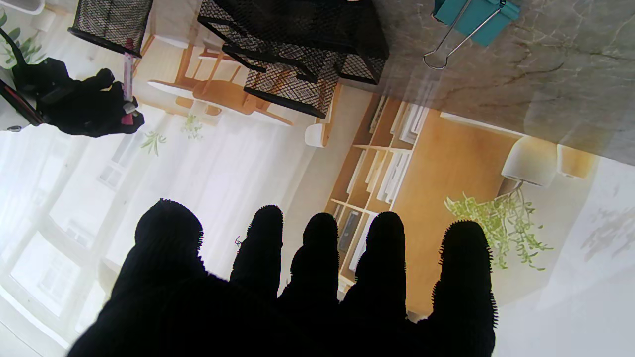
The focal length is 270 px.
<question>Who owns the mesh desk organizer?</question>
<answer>The photo can't tell me that.</answer>
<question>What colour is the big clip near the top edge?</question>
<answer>The clip is teal, with silver wire handles.</answer>
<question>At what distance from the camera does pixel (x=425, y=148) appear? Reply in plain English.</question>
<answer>It's about 494mm away.</answer>
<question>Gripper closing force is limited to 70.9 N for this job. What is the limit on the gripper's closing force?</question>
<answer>70.9 N</answer>
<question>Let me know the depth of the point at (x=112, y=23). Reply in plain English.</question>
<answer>It's about 372mm away.</answer>
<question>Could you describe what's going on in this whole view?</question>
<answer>The room appears upside down, with a grey marbled surface along the top holding some office items. Behind it are wooden furniture, shelves of books or papers, green plants and a bright curtained window. A dark hand-like gripper with several fingers reaches in from the bottom, and another dark shape is at the left.</answer>
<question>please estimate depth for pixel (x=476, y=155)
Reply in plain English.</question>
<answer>It's about 477mm away.</answer>
